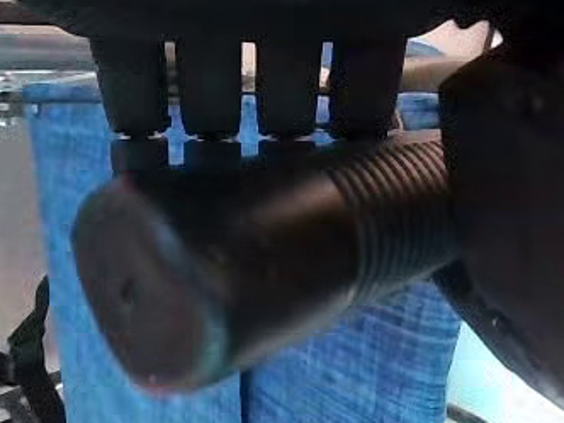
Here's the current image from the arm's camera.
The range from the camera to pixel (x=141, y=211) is 86 mm.
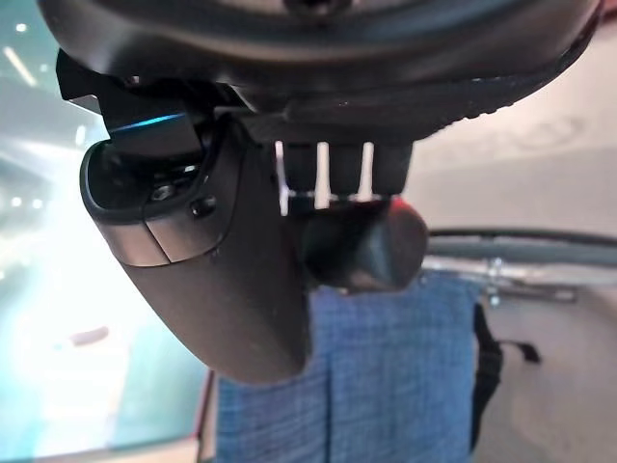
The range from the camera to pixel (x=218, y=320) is 72 mm.
